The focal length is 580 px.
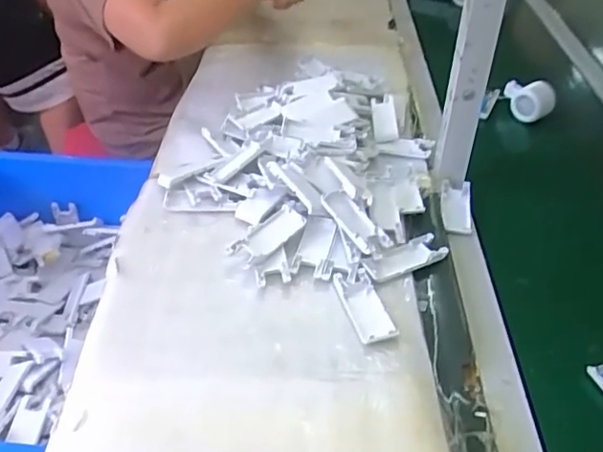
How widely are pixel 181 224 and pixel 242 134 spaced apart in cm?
21.2

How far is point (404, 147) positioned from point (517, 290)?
19.28 inches

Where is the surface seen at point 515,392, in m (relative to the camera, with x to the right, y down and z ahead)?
(0.213, 0.166, 0.580)

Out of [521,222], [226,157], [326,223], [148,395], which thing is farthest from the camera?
[521,222]

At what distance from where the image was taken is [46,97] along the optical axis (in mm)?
1655

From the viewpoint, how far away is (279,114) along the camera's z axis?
955 millimetres

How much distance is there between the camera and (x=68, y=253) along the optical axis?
3.440 ft

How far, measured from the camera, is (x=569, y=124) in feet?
3.671

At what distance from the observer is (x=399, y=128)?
997 millimetres

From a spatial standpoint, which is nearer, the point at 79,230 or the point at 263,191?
the point at 263,191

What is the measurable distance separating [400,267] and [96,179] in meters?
0.562

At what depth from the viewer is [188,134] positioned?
94.7 centimetres

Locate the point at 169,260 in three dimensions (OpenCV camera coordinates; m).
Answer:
(-0.160, 0.042, 0.706)

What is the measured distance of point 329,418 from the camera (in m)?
0.539

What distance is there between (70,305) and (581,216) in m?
0.999

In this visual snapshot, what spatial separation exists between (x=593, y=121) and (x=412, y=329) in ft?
2.371

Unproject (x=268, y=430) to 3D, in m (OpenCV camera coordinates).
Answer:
(-0.030, 0.187, 0.531)

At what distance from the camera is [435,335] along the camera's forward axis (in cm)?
63.1

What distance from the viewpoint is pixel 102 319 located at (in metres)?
0.643

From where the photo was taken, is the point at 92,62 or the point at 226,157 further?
the point at 92,62

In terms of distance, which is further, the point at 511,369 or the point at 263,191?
the point at 263,191

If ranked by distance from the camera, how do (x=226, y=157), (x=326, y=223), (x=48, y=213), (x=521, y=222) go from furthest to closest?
(x=521, y=222), (x=48, y=213), (x=226, y=157), (x=326, y=223)

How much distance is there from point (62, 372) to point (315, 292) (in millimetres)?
401
